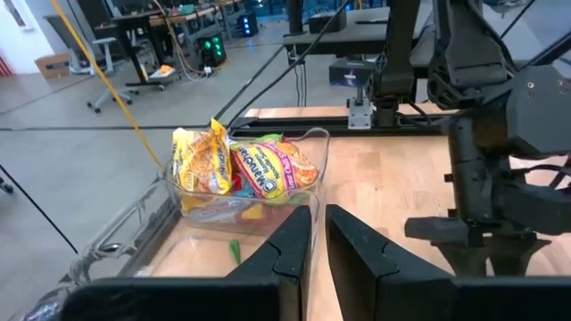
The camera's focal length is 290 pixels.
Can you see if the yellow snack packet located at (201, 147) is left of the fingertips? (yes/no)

Yes.

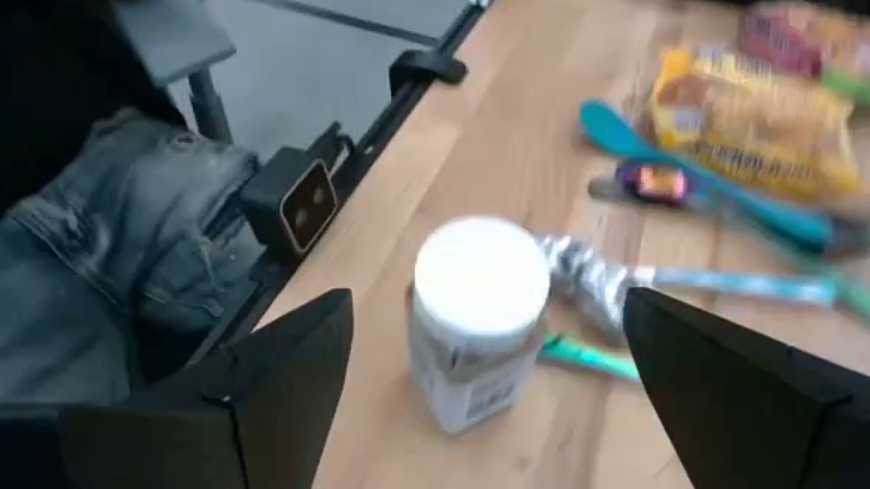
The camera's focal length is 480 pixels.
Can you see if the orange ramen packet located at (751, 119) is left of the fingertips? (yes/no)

No.

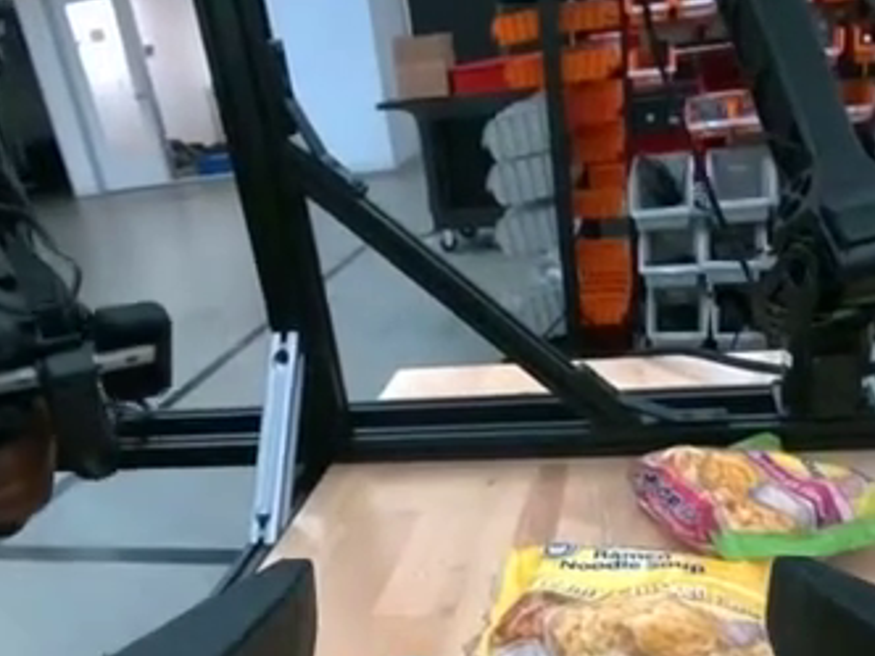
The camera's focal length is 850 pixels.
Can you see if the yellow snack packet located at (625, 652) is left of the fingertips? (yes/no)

No.

